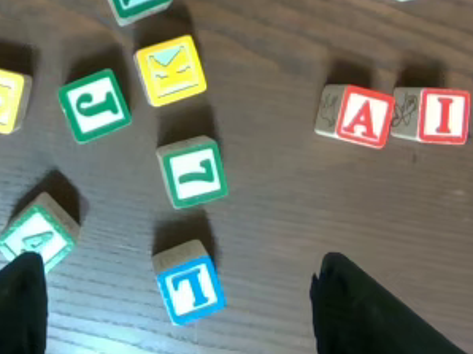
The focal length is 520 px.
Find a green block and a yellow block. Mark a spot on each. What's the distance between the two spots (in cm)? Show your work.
Green block: pixel (94, 105), depth ~ 25.8 cm
Yellow block: pixel (167, 61), depth ~ 26.2 cm
Difference in the image plane ~ 4.3 cm
Depth difference = 26.2 - 25.8 = 0.4 cm
Straight-line distance = sqrt(difference in the image plane**2 + depth difference**2) = sqrt(4.3**2 + 0.4**2) = 4.3 cm
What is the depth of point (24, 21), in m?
0.282
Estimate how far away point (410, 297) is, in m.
0.315
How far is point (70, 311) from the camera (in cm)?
29.0
